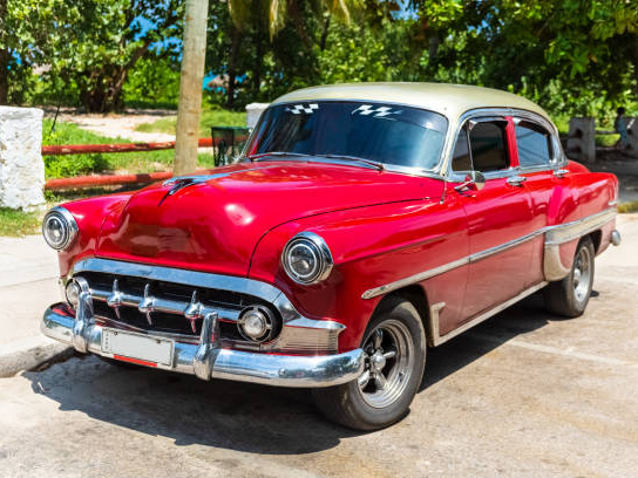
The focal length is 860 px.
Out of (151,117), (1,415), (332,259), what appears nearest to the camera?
(332,259)

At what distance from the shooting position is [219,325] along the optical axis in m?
4.12

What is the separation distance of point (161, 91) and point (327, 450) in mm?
31894

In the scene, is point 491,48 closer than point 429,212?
No

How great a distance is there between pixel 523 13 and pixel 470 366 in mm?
10280

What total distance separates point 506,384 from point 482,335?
3.81ft

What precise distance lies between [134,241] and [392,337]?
1.45m

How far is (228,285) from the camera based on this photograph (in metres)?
4.05

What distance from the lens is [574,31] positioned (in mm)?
14375

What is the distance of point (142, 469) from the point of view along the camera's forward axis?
3.99 meters

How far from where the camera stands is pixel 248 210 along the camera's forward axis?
4230 millimetres

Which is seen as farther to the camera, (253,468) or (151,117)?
(151,117)

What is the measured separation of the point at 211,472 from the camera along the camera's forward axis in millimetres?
3953

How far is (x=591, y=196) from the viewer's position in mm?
6918

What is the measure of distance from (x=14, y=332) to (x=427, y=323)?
2757 millimetres

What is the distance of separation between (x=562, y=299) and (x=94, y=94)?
73.1 ft

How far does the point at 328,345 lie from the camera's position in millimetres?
4023

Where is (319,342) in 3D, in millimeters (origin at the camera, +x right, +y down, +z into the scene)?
(3, 484, 4012)

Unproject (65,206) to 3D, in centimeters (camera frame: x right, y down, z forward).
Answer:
(-146, -19, 495)

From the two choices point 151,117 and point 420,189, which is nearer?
point 420,189

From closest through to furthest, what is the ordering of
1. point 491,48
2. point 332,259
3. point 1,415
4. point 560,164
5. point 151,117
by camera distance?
point 332,259, point 1,415, point 560,164, point 491,48, point 151,117

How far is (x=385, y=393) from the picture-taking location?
4582mm

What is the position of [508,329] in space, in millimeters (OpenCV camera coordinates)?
(1474, 707, 6687)
